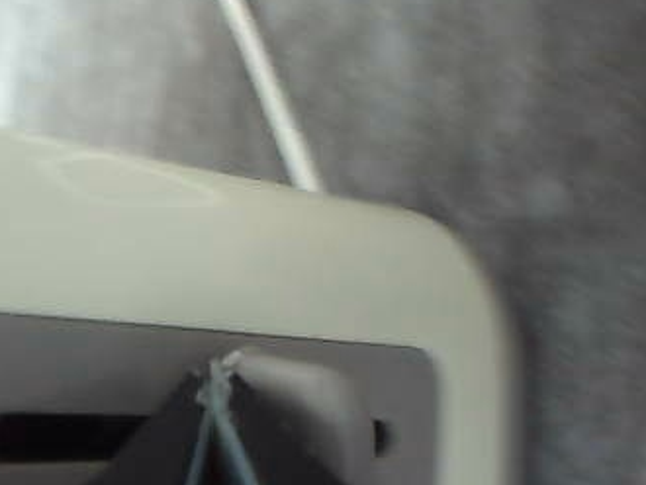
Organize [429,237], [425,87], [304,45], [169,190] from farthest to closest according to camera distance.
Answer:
1. [304,45]
2. [425,87]
3. [429,237]
4. [169,190]

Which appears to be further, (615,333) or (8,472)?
(615,333)

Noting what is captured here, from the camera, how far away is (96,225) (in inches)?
5.88

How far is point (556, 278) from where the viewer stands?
0.234 metres

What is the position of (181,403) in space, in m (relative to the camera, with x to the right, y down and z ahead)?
(-0.019, 0.021, 0.115)

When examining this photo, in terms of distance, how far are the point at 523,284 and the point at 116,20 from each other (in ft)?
0.954

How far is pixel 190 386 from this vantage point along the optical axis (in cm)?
12.2

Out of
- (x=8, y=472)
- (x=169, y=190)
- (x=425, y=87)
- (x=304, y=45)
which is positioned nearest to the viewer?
(x=8, y=472)

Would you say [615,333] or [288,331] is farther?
[615,333]

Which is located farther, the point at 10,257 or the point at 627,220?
the point at 627,220

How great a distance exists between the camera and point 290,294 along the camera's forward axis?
17.5cm

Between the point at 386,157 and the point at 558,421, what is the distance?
99mm

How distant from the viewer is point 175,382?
15.4 centimetres

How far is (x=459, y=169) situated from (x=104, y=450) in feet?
0.495

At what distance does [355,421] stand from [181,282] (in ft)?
0.144

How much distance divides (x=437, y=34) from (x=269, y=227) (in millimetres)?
125

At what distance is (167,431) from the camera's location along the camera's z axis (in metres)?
0.106

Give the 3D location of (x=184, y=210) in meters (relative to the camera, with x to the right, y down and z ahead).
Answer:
(-0.026, -0.006, 0.165)

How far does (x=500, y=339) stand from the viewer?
0.220 m

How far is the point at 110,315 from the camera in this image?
0.146m

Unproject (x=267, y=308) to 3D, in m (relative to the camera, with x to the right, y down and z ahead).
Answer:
(-0.011, 0.013, 0.169)

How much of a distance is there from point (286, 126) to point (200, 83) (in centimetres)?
7.1

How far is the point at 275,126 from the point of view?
1.088 ft
